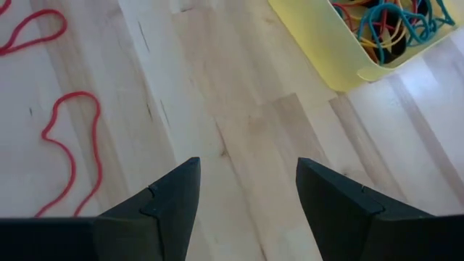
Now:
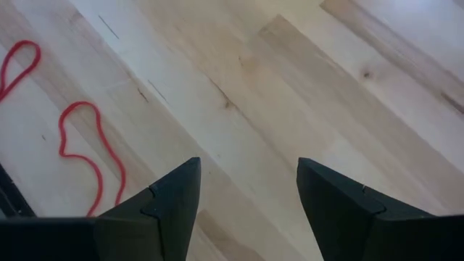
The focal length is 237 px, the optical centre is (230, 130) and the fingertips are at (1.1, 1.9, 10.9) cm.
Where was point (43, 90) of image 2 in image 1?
[52, 65]
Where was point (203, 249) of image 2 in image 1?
out of view
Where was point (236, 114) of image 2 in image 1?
[227, 165]
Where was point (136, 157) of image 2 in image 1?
[118, 167]
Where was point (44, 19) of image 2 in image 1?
[84, 0]
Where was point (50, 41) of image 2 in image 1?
[79, 22]
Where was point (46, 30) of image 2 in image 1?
[81, 11]
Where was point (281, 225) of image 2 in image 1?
out of view
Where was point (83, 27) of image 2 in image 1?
[118, 25]
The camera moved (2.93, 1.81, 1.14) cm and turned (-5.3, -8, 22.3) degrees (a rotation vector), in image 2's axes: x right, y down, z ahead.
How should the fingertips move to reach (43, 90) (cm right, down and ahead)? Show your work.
Same point in image 1: (52, 65)
Lens distortion: small
Without the rotation = (52, 65) rotated by (5.3, 8, -22.3) degrees = (82, 110)
Parallax in x = 82 - 43 = 39 px
Pixels from centre = 82 - 230 = -148 px
Depth = (focal length * move right - pixels from centre * move ahead) / parallax = (237 * 2.93 - (-148) * 1.14) / 39 = (694.41 - (-168.72)) / 39 = 863.13 / 39 = 22.1 cm
Right of the camera ≈ -17.8 cm
Down from the camera ≈ -3.8 cm
From the fingertips = (right, down, depth) - fingertips = (-17.8, -3.8, 22.1) - (1.1, 1.9, 10.9) = (-18.9, -5.7, 11.2) cm
If I closed now, would that point be between the fingertips? no
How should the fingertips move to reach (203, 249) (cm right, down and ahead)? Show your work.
Same point in image 1: out of view, so can't triangulate
Depth ≈ 18.1 cm
Right of the camera = (x - centre x) * depth / focal length = (203 - 230) * 18.1 / 237 = -2.1 cm
Down from the camera = (y - centre y) * depth / focal length = (249 - 130) * 18.1 / 237 = 9.1 cm
From the fingertips = (right, down, depth) - fingertips = (-2.1, 9.1, 18.1) - (1.1, 1.9, 10.9) = (-3.2, 7.2, 7.2) cm
If I closed now, would that point be between the fingertips? no
